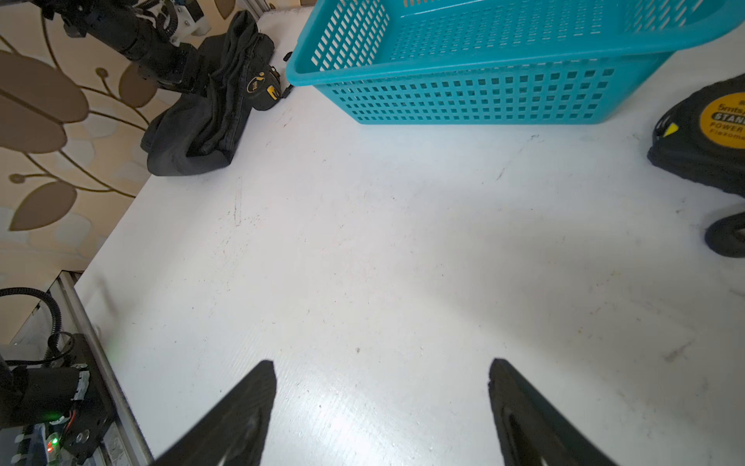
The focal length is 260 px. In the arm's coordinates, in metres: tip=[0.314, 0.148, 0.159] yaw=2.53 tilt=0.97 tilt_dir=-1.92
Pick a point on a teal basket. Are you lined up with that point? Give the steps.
Teal basket: at (428, 70)
Where the gripper would land if it went straight down: (436, 368)
Error right in the picture ~ 0.030 m, after correcting for the viewing angle (in raw pixels, the point is left of the landing spot)
Error up in the picture ~ 0.197 m
Picture right, in the arm's axes = (cos(yaw), sin(yaw)) = (cos(2.53), sin(2.53)) = (-0.819, 0.574)
Picture up, in the arm's axes = (-sin(yaw), cos(yaw)) = (-0.574, -0.819)
Move = error right * picture right + error up * picture up = 0.030 * (-0.819, 0.574) + 0.197 * (-0.574, -0.819) = (-0.138, -0.144) m
Goal = tip + move = (0.314, 0.148) + (-0.138, -0.144) = (0.176, 0.004) m
Distance to move = sqrt((-0.138)**2 + (-0.144)**2) = 0.199 m
Lined up (within 0.02 m)? 0.199 >= 0.02, so no
